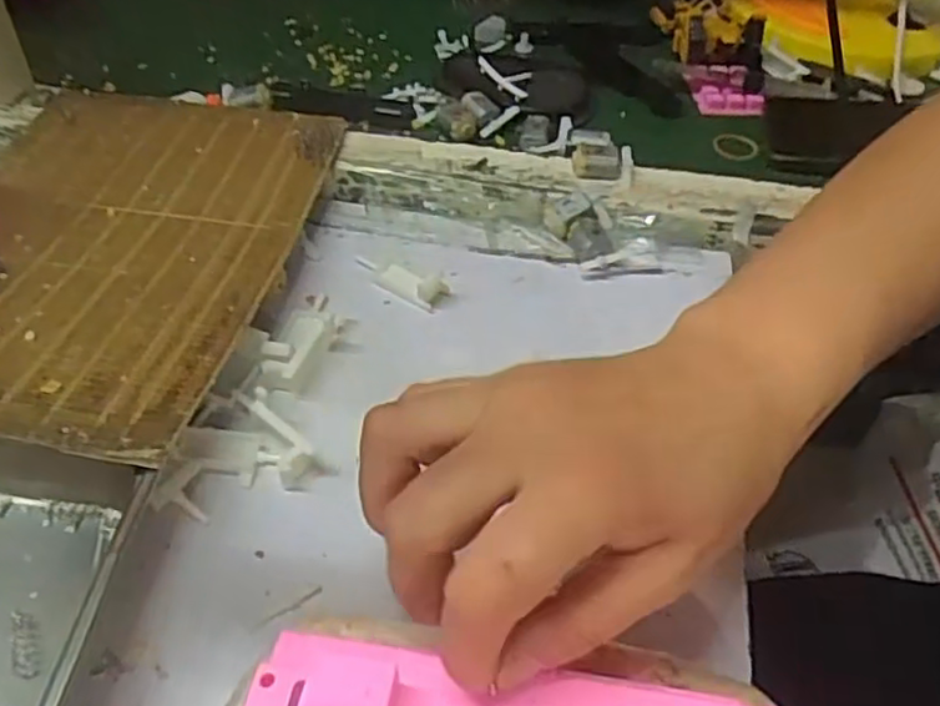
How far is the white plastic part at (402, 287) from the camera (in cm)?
44.6
